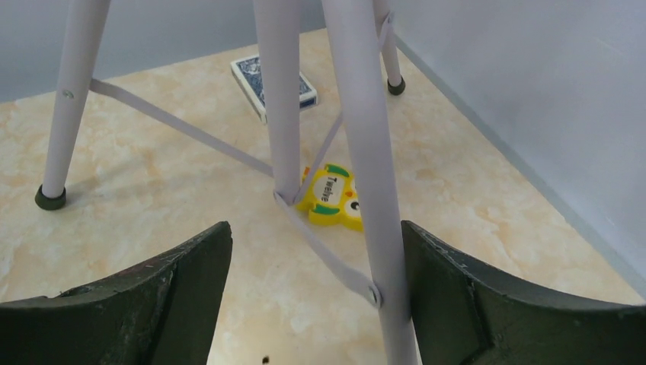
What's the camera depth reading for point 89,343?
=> 58 mm
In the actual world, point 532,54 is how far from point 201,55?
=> 404 mm
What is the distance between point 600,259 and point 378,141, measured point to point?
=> 299 mm
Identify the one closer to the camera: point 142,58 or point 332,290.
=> Point 332,290
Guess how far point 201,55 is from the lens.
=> 459 mm
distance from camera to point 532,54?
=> 315 mm
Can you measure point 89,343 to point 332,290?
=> 209 mm
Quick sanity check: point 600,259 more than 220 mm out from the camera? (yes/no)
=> Yes
